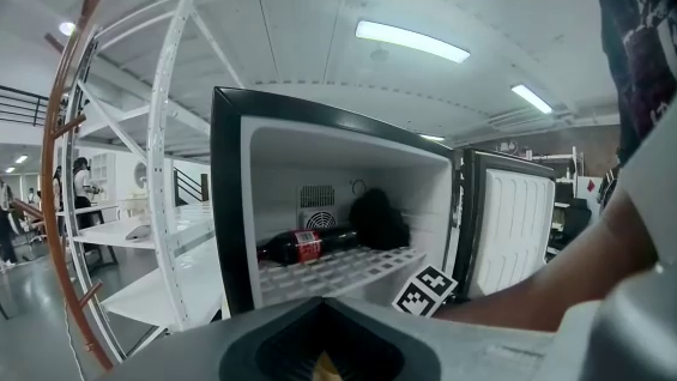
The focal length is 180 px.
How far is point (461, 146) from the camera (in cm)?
411.1
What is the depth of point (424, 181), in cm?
35.8
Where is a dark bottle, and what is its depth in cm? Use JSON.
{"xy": [289, 247], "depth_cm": 30.1}
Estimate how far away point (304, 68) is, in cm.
230.3
